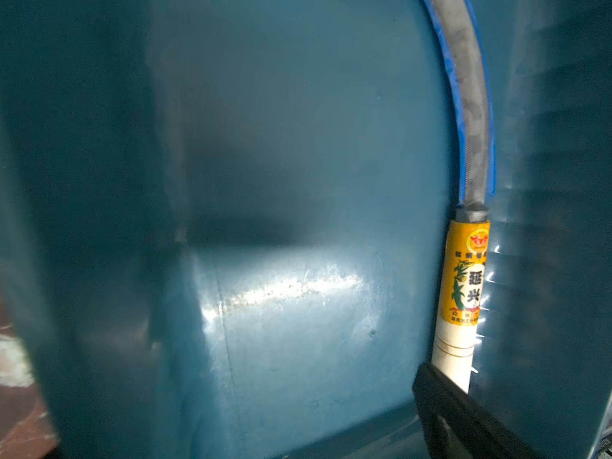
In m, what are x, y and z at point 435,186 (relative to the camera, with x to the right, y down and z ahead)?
(0.076, -0.024, 0.158)

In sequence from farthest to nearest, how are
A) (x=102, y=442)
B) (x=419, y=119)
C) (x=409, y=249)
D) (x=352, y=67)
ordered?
(x=409, y=249)
(x=419, y=119)
(x=352, y=67)
(x=102, y=442)

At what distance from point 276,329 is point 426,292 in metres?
0.10

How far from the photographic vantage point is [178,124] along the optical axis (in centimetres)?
10.0

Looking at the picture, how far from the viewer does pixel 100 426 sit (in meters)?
0.06

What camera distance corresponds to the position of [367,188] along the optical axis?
0.14 metres

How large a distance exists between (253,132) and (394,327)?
0.14 m

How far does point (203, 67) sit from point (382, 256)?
0.418 feet

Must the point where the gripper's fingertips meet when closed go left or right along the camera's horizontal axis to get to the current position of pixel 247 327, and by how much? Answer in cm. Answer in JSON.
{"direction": "left", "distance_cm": 2.4}

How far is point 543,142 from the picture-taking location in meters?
0.16

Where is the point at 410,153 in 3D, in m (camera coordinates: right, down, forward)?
(0.057, -0.039, 0.145)

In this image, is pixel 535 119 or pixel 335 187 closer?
pixel 335 187

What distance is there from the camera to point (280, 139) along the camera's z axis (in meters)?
0.12

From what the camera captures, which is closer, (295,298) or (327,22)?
(327,22)

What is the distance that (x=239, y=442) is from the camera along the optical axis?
0.490ft

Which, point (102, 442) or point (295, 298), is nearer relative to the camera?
point (102, 442)

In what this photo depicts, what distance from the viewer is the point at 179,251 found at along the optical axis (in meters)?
0.11

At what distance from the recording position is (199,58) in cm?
9.8

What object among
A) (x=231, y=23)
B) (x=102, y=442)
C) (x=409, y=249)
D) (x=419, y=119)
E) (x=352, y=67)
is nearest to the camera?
(x=102, y=442)

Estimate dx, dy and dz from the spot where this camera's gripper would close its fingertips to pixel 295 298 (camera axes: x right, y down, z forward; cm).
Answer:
(0.1, -1.5, 4.5)

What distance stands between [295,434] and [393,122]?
18.4 cm

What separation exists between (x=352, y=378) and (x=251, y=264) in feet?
0.34

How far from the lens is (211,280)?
121mm

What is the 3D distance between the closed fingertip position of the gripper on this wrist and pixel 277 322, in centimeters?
4.6

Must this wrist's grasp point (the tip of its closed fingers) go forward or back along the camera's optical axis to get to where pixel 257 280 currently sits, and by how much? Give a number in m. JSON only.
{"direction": "forward", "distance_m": 0.035}

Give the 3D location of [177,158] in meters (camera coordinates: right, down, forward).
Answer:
(-0.054, -0.027, 0.103)

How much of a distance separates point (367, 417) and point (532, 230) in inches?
6.36
